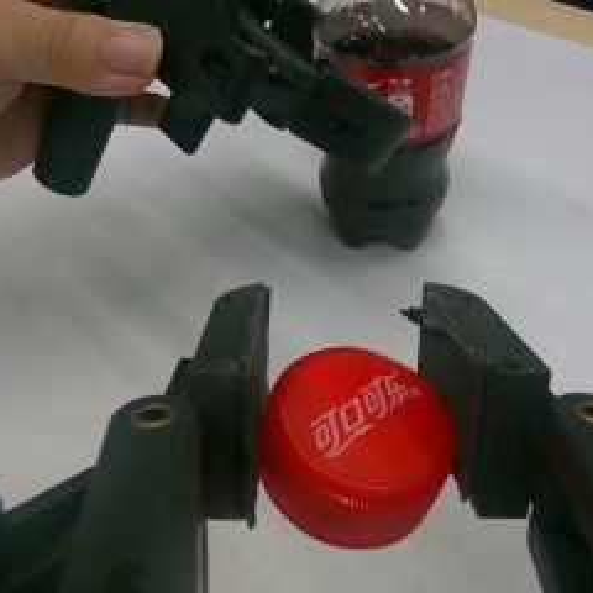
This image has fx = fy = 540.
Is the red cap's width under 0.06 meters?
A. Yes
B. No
A.
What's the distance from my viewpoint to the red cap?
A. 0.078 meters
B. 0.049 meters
A.
